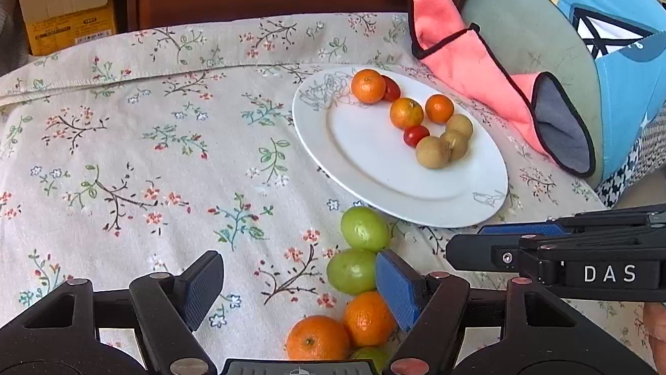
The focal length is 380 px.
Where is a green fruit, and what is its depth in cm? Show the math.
Position in the image: (363, 229)
Opposite edges: (340, 222), (389, 235)
Apparent size = sqrt((389 - 340)^2 + (235 - 222)^2) = 51 px
Physical size ≈ 3.2 cm
Depth = focal length * physical size / apparent size = 380 * 3.2 / 51 = 23.8 cm
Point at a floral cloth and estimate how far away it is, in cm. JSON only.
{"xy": [136, 152], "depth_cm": 25.7}
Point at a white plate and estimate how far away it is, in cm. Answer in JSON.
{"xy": [349, 138], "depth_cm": 30.9}
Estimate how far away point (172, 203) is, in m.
0.239
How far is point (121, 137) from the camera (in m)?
0.266
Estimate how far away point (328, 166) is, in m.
0.264
